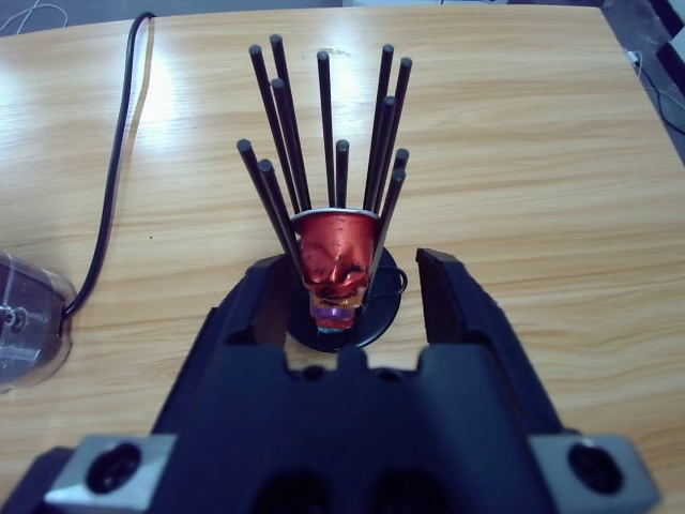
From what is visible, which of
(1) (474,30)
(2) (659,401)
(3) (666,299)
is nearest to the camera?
(2) (659,401)

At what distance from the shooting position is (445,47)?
0.378 meters

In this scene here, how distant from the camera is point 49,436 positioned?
23.1 cm

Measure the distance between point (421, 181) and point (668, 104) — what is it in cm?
186.2

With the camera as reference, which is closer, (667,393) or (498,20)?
(667,393)

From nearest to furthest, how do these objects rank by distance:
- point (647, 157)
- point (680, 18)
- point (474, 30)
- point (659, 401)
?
1. point (659, 401)
2. point (647, 157)
3. point (474, 30)
4. point (680, 18)

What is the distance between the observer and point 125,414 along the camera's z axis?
23.9cm

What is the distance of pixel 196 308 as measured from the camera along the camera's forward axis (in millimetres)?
267

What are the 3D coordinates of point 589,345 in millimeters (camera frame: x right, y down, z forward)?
(206, 64, 274)

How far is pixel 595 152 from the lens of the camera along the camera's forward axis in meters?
0.341

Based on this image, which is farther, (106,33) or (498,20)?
(498,20)

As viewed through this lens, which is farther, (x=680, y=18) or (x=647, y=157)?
(x=680, y=18)

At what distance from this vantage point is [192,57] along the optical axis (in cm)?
35.2

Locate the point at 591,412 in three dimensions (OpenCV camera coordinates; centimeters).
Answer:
(19.6, 11.5, 25.6)

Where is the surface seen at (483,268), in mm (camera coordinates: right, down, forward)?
(121, -3, 291)

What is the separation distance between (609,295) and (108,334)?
1.433 ft

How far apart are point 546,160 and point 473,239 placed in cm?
13.0

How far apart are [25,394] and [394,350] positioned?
293 mm

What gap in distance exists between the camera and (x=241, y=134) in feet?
1.060

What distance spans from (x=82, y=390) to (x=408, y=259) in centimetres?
28.4

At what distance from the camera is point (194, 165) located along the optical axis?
0.309 meters

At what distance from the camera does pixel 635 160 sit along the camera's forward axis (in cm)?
34.1

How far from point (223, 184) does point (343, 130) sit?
5.27 inches
